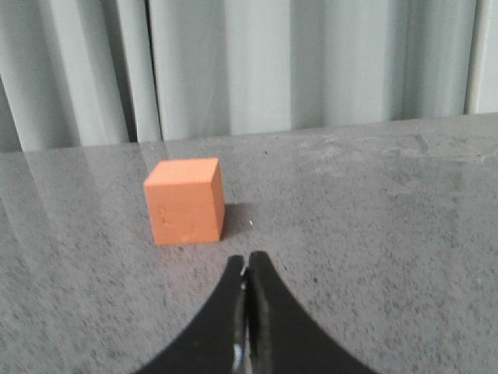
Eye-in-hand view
1. Hey, how wide's the orange cube? In centimeters, please.
Maybe 7.4 cm.
